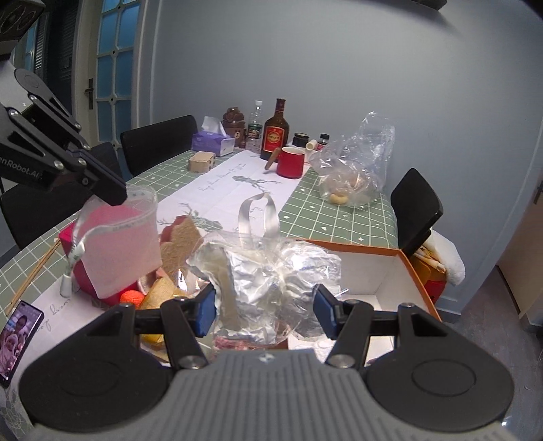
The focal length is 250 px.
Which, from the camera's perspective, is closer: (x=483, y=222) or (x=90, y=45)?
(x=483, y=222)

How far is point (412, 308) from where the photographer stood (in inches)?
3.23

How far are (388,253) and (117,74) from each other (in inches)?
74.34

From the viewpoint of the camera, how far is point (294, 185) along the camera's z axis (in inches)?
32.51

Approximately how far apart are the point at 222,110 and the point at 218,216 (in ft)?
2.451

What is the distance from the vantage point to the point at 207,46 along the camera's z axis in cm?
96.9

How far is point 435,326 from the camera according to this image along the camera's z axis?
66mm

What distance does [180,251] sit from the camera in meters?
0.403

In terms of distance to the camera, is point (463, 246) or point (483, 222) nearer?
point (483, 222)

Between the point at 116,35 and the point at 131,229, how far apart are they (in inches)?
74.93

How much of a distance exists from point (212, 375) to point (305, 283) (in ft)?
0.318

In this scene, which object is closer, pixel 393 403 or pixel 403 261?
pixel 393 403

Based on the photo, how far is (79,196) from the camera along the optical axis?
0.577 m

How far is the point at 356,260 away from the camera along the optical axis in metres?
0.400

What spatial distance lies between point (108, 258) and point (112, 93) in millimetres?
1851

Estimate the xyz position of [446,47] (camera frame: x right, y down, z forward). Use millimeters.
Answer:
(748, -756, 644)

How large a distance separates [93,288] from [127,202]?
10.57 inches

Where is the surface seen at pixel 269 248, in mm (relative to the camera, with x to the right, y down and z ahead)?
(2, 11, 147)

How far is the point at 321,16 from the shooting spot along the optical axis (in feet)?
2.497

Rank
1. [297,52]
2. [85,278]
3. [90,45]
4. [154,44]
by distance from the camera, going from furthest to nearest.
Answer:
[90,45]
[154,44]
[297,52]
[85,278]

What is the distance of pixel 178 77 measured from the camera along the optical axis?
1.096m

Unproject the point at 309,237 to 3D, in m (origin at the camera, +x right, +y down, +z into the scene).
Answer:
(0.099, 0.020, 0.589)

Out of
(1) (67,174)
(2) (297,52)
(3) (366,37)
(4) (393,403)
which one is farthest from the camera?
(2) (297,52)
